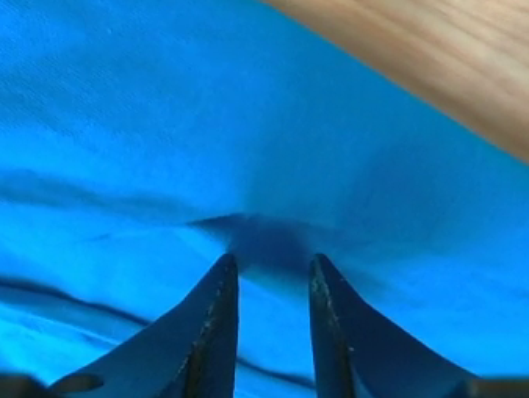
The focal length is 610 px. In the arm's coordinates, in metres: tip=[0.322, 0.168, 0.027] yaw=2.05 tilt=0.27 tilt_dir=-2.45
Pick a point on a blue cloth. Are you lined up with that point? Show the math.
Blue cloth: pixel (43, 116)
Going straight down, the gripper lands at: (275, 258)
Offset right in the image ≈ -0.048 m
Offset up in the image ≈ 0.042 m
Image right, in the arm's axes = (cos(yaw), sin(yaw)) = (cos(2.05), sin(2.05)) = (-0.461, 0.887)
Image up, in the arm's axes = (-sin(yaw), cos(yaw)) = (-0.887, -0.461)
Move = offset right * image right + offset up * image up = -0.048 * (-0.461, 0.887) + 0.042 * (-0.887, -0.461) = (-0.015, -0.062) m
Target = tip + move = (0.322, 0.168) + (-0.015, -0.062) = (0.307, 0.106) m
Length of the move = sqrt((-0.015)^2 + (-0.062)^2) = 0.064 m
Lined up (within 0.02 m)? 0.064 >= 0.02, so no
